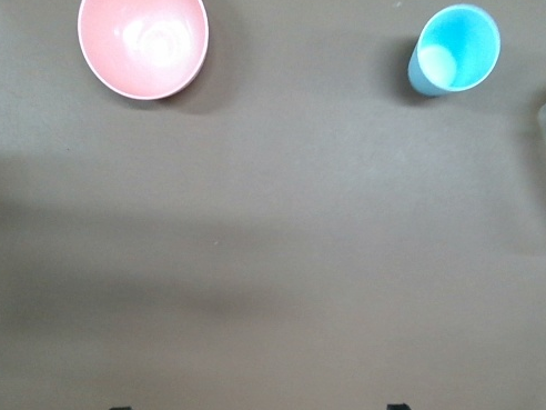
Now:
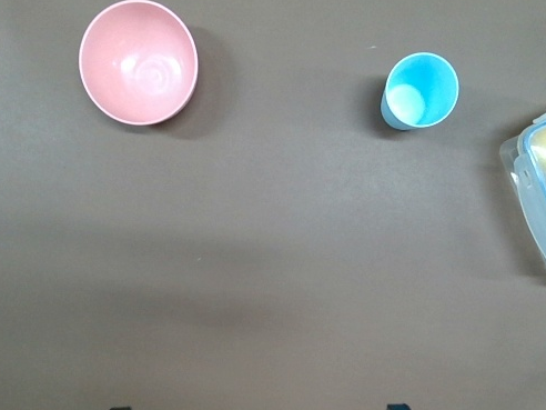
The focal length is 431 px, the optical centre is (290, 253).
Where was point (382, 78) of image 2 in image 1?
[409, 38]
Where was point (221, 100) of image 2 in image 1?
[234, 69]
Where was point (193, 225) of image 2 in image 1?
[208, 206]
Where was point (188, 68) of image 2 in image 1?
[197, 35]
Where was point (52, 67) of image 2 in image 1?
[49, 39]
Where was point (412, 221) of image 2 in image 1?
[443, 195]
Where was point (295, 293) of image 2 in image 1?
[319, 276]
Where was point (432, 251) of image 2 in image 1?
[465, 227]
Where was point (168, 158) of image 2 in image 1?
[178, 135]
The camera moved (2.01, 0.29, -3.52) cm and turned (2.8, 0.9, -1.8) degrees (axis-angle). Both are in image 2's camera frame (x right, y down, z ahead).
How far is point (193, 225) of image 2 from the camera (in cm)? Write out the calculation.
Match in image 1: (208, 206)
Lens distortion: small
Without the rotation = (208, 206) rotated by (-2.8, -0.9, 1.8) degrees = (203, 224)
Parallax in x = 203 - 193 = 10 px
Pixels from centre = 203 - 290 = -87 px
Depth = (focal length * move right - pixels from centre * move ahead) / parallax = (431 * 2.01 - (-87) * (-3.52)) / 10 = (866.31 - 306.24) / 10 = 560.07 / 10 = 56.0 cm
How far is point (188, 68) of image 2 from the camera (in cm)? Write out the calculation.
Match in image 1: (197, 35)
Lens distortion: small
Without the rotation = (197, 35) rotated by (-2.8, -0.9, 1.8) degrees = (199, 57)
Parallax in x = 199 - 188 = 11 px
Pixels from centre = 199 - 290 = -91 px
Depth = (focal length * move right - pixels from centre * move ahead) / parallax = (431 * 2.01 - (-91) * (-3.52)) / 11 = (866.31 - 320.32) / 11 = 545.99 / 11 = 49.6 cm
